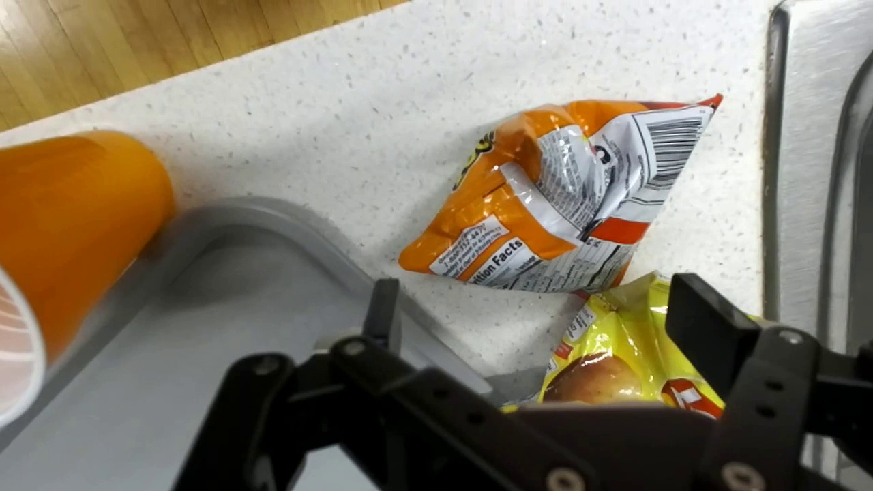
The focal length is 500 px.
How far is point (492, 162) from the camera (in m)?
0.226
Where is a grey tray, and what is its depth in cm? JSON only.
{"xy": [259, 286], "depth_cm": 27.6}
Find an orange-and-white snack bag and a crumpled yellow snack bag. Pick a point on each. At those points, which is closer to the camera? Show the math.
Orange-and-white snack bag: pixel (545, 197), depth ≈ 21.2 cm
Crumpled yellow snack bag: pixel (640, 341), depth ≈ 24.7 cm
Depths: 21.2 < 24.7
Answer: orange-and-white snack bag
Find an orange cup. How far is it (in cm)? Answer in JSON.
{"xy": [82, 226], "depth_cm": 18.1}
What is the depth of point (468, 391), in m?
0.090
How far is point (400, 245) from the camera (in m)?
0.268
